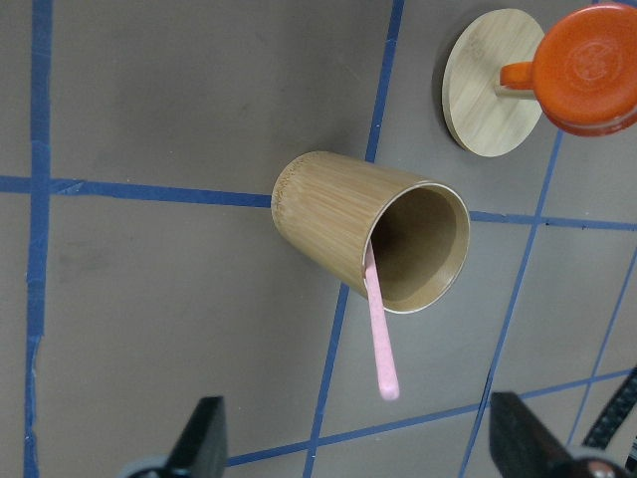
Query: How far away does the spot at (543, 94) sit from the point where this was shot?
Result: Around 27.6 cm.
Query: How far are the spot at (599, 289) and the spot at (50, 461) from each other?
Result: I'd say 64.8 cm.
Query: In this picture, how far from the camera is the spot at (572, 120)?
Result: The spot at (572, 120) sits about 27.3 cm away.
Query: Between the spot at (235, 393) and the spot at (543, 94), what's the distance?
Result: Approximately 32.5 cm.
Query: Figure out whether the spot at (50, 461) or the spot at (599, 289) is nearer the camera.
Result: The closer one is the spot at (50, 461).
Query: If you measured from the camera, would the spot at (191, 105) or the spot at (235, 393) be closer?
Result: The spot at (191, 105) is nearer.
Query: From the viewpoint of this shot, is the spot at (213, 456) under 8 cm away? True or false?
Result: False.
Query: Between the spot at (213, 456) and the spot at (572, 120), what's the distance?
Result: Approximately 26.4 cm.
